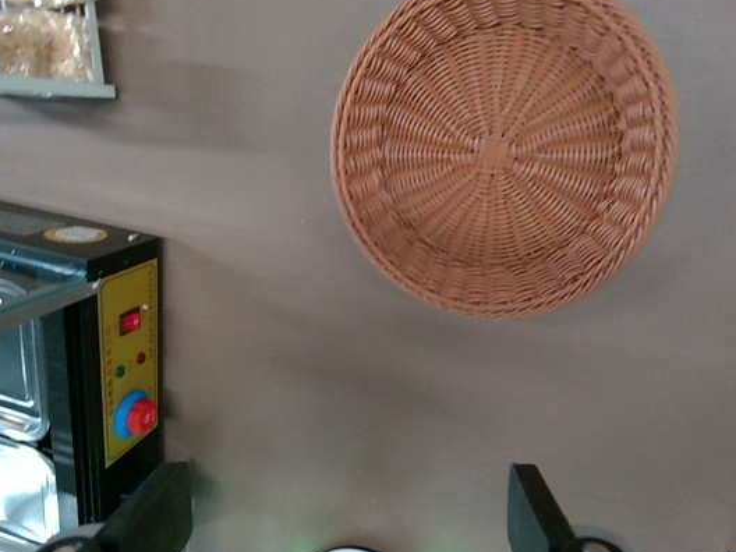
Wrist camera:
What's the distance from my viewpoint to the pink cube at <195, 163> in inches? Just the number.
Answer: Not found
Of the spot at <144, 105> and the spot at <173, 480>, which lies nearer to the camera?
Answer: spot at <173, 480>
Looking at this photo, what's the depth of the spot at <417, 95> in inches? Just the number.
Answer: 20.1
